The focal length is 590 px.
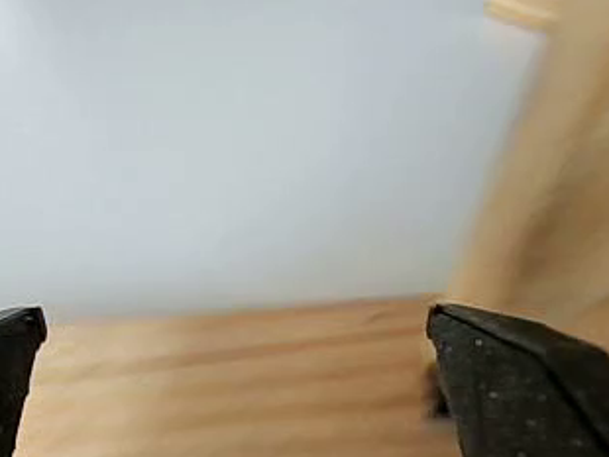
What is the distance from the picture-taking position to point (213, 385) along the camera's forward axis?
132mm

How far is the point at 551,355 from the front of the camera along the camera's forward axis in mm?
72

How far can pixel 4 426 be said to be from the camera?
7.9 centimetres

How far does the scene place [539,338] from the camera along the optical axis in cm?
7.9

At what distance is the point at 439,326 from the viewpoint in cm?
9.6

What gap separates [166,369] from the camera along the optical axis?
13.5 cm

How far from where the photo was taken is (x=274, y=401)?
0.13m

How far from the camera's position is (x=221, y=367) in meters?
0.14
